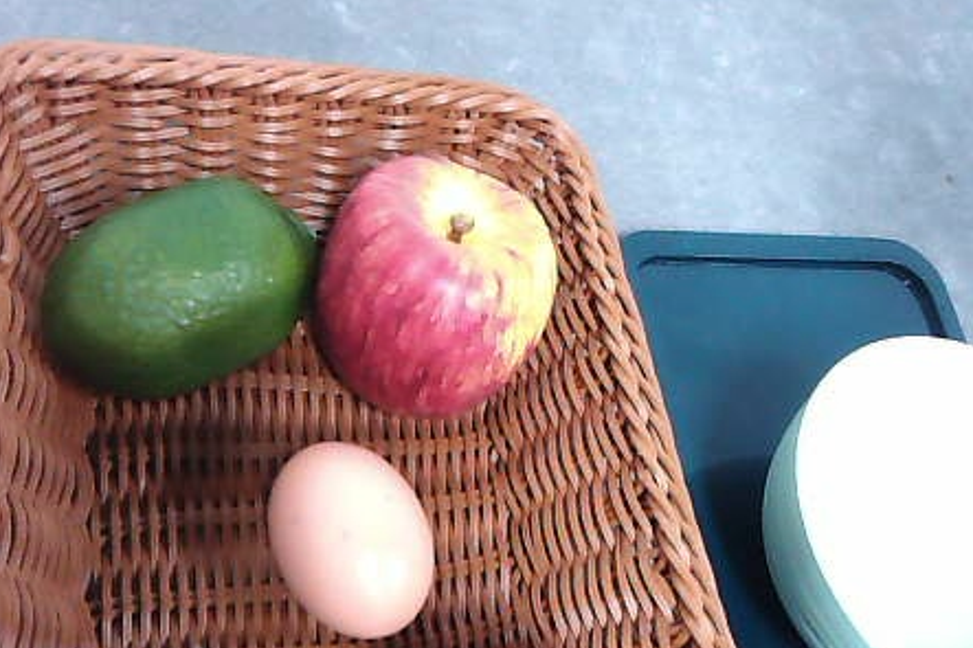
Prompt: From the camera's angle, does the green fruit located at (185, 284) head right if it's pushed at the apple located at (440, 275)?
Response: yes

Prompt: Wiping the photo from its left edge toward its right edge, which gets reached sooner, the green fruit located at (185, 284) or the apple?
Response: the green fruit

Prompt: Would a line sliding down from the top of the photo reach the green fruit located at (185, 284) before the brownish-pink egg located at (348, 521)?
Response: yes

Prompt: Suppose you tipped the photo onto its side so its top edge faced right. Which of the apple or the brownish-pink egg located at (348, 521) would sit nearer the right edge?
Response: the apple

